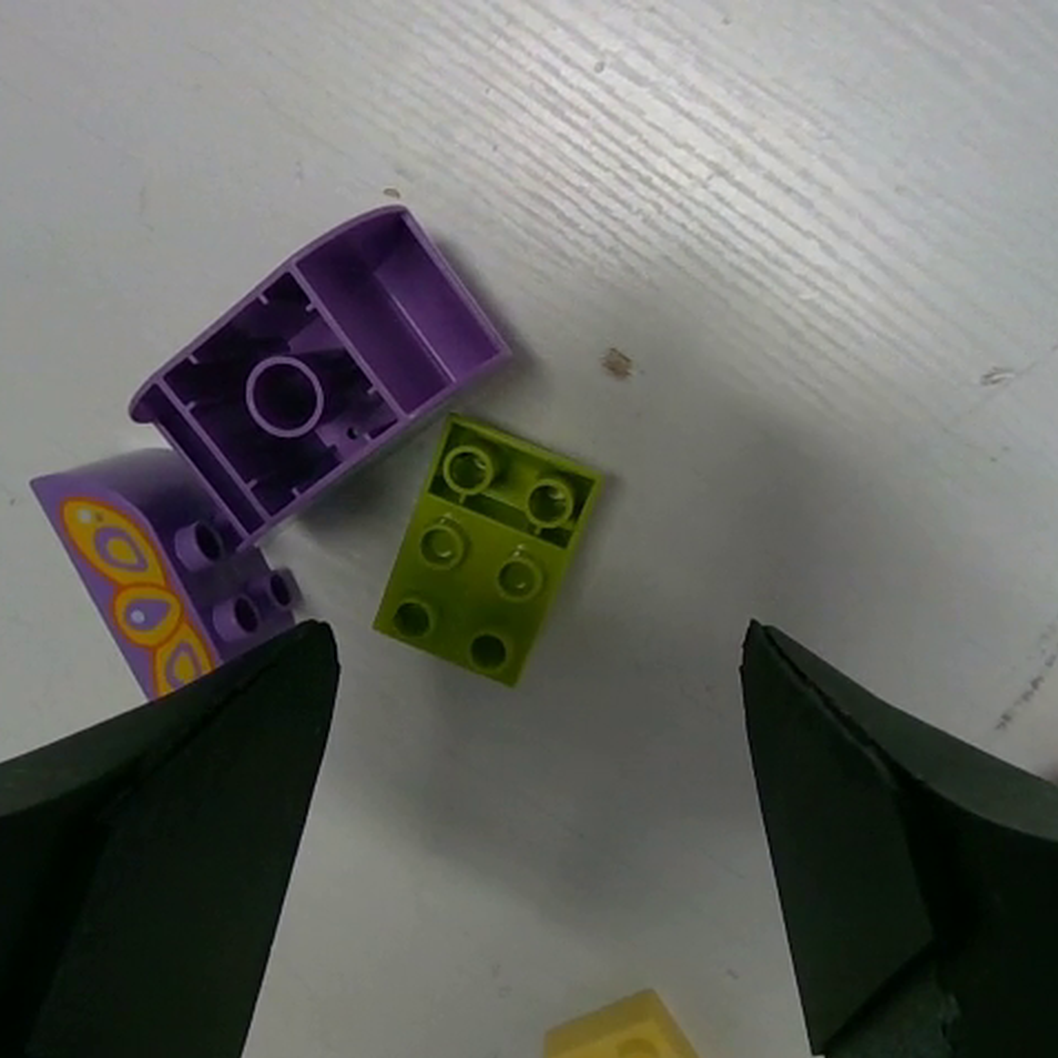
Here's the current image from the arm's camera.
If the image were flipped so that left becomes right, which side of the yellow lego at 635,1030 would the purple lego at 360,333 be on, left or right?
Right

If the yellow lego at 635,1030 tows the purple lego at 360,333 behind it, which way is the pair heading in the image, right or left?
Right

Would a stick that only spans the distance from the camera to the purple lego at 360,333 be long enough to touch the yellow lego at 635,1030 from the camera?
No

If the robot must leave behind whichever item appears nearer the bottom of the photo, which of the yellow lego at 635,1030 or the lime green lego at 502,509 does it take?
The lime green lego

